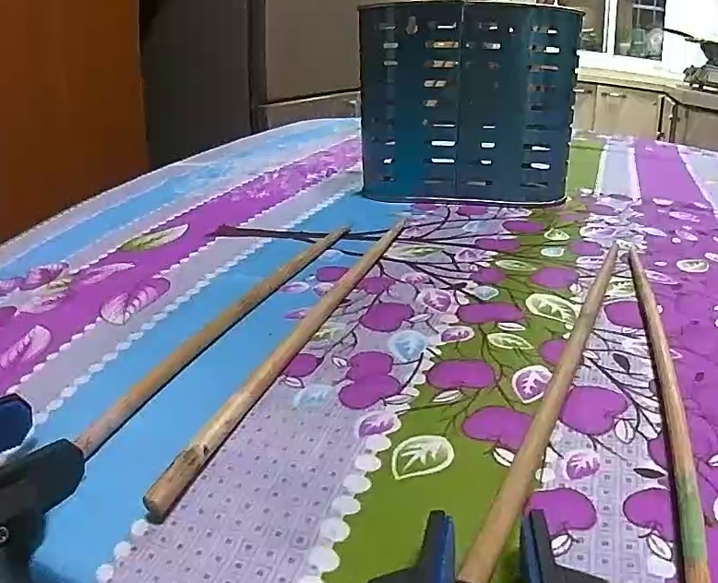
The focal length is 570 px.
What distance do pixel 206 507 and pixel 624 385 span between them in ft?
0.462

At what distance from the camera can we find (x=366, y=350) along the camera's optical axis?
213mm

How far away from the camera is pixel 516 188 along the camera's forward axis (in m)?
0.373

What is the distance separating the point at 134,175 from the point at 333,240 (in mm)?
911

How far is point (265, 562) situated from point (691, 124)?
5.815ft

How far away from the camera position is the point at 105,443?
174mm

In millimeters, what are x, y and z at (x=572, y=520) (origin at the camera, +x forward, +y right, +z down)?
(125, 52, 57)

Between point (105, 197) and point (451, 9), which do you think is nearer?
point (451, 9)

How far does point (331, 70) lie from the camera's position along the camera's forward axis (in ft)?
3.802

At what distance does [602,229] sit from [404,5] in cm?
19.6

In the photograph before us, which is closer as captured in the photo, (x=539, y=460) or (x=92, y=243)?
(x=539, y=460)

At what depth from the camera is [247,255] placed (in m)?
0.321

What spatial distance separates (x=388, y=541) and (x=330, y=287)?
14.3cm

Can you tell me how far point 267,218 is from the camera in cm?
38.6

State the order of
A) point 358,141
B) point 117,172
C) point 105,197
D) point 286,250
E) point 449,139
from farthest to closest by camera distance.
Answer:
point 117,172, point 358,141, point 105,197, point 449,139, point 286,250

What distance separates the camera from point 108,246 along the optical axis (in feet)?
1.248

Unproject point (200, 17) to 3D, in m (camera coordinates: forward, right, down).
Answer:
(1.036, -0.346, -0.563)

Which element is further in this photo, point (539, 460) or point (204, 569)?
point (539, 460)

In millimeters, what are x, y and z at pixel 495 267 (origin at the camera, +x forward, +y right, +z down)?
(276, 67, -12)

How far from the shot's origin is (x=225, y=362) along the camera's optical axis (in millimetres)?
215

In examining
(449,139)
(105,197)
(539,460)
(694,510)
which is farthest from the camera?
(105,197)

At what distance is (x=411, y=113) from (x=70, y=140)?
0.815 m

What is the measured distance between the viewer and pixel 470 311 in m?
0.235
